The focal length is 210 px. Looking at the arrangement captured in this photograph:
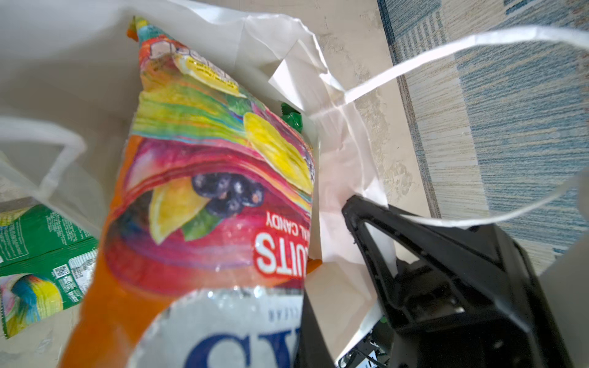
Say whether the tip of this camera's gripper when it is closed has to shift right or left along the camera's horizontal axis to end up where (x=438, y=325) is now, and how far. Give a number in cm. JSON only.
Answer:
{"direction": "right", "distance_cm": 8.4}

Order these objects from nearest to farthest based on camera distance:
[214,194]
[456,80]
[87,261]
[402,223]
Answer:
[214,194] < [402,223] < [87,261] < [456,80]

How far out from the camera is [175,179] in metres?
0.06

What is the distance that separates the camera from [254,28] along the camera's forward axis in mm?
107

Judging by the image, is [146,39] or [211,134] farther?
[146,39]

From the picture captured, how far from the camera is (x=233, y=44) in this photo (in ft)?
0.38

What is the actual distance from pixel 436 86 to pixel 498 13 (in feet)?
0.46

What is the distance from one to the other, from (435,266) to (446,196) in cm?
56.3

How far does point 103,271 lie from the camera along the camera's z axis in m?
0.05

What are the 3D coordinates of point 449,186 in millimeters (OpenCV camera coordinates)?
(429, 21, 528)

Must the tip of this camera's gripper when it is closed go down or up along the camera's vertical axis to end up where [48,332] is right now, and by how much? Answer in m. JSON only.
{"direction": "down", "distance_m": 0.137}

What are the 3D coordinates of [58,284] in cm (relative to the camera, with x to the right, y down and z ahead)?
(-27.0, 12.1, 24.8)

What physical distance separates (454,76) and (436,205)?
306mm

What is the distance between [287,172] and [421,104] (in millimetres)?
586

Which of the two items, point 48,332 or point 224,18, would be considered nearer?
point 224,18

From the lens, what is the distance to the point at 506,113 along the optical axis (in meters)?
0.39

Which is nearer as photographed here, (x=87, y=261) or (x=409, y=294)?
(x=409, y=294)

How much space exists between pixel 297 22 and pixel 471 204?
61.2 centimetres

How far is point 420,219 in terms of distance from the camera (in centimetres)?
12.2

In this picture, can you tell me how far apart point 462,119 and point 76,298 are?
0.74 m

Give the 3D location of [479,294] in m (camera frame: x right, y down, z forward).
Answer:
(0.089, 0.049, 0.093)

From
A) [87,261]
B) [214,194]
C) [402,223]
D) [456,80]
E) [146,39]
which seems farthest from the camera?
[456,80]

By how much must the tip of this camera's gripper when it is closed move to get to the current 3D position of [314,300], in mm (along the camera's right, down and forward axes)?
(27, 45, 78)

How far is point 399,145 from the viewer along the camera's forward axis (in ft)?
1.66

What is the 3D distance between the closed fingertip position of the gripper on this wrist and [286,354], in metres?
0.04

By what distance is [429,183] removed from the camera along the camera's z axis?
558mm

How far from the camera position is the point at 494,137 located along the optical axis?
419 millimetres
